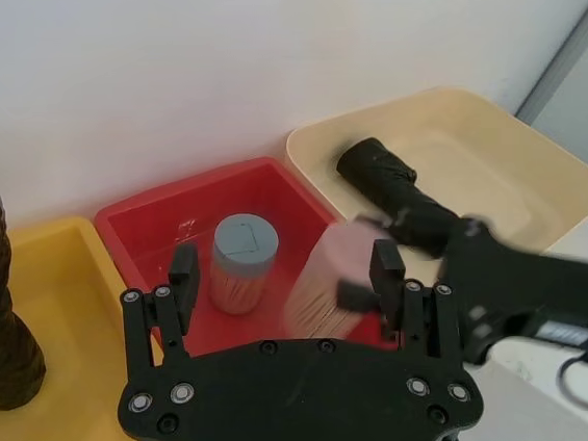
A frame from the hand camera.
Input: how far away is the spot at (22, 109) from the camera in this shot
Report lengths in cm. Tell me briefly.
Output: About 25.5 cm from the camera.
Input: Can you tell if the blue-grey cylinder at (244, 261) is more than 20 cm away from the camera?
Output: Yes
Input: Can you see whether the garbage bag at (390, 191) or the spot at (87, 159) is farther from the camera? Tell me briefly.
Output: the garbage bag at (390, 191)
